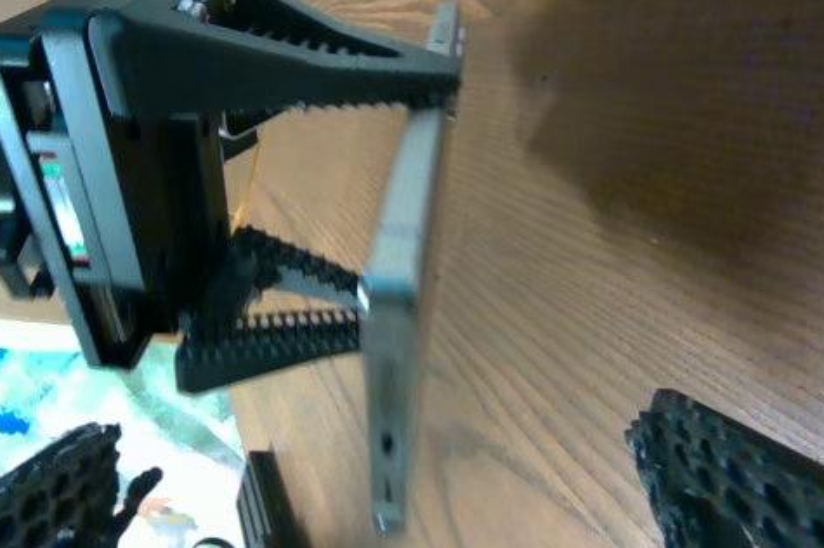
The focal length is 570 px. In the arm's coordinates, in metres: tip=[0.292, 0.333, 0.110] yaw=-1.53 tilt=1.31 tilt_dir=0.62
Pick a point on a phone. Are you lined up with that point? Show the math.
Phone: at (394, 403)
Spot straight below the gripper: (786, 497)
Offset right in the image ~ 0.002 m
Offset up in the image ~ 0.010 m
Image right, in the arm's axes = (cos(yaw), sin(yaw)) = (cos(-1.53), sin(-1.53)) = (0.041, -0.999)
Image up, in the arm's axes = (-sin(yaw), cos(yaw)) = (0.999, 0.041)
Move = offset right * image right + offset up * image up = 0.002 * (0.041, -0.999) + 0.010 * (0.999, 0.041) = (0.010, -0.002) m
Goal = tip + move = (0.292, 0.333) + (0.010, -0.002) = (0.302, 0.331) m
Length of the move = sqrt(0.010**2 + (-0.002)**2) = 0.010 m
Lined up (within 0.02 m)? 0.010 < 0.02, so yes
